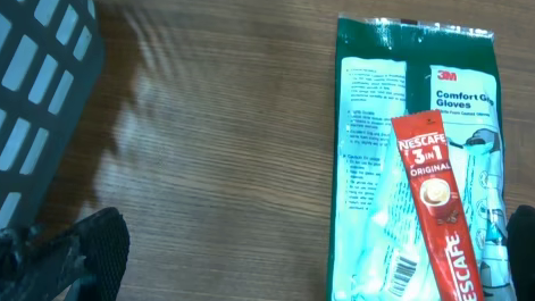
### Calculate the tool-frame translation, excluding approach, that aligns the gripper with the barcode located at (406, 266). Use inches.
Aligning the claw with the barcode located at (406, 266) in the gripper's own frame takes 2.0 in to the right and 4.6 in down.

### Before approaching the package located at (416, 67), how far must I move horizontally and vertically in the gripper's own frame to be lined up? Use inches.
You'd move 3.0 in to the right and 1.4 in down.

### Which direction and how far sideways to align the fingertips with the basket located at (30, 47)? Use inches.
It's 5.6 in to the left.

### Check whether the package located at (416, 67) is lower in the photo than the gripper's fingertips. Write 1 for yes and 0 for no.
0.

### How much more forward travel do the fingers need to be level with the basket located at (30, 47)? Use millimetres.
It's 102 mm.

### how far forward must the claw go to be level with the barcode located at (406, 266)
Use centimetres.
8.3 cm along the approach axis.

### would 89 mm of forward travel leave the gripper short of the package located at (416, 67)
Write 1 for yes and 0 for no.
1

